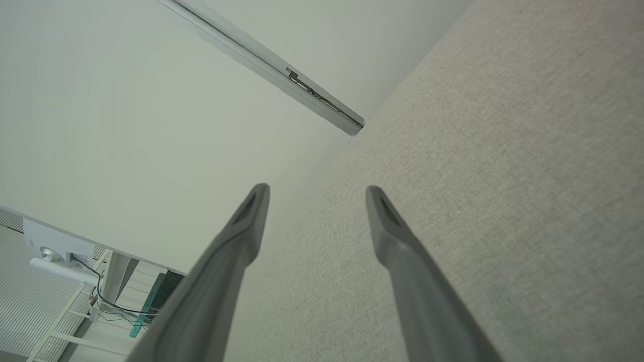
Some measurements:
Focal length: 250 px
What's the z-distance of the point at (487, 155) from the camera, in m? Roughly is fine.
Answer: It's about 0.18 m away.
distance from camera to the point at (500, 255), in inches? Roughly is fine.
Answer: Its depth is about 6 in.
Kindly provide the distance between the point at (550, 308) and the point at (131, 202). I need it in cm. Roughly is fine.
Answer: Around 110 cm, point to point.
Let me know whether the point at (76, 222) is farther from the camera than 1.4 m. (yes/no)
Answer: no
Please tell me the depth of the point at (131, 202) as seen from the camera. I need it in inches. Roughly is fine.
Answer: That's 34 in.
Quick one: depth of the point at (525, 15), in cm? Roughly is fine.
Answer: About 22 cm from the camera.
